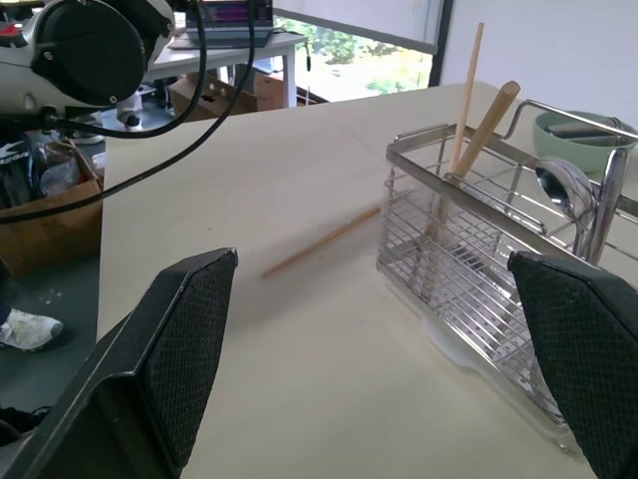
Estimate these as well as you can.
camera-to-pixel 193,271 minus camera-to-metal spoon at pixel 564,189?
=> -16.1 cm
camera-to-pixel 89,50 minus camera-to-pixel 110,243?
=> -18.9 cm
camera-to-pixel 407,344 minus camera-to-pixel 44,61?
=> 8.7 cm
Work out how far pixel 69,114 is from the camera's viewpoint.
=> 25.6 cm
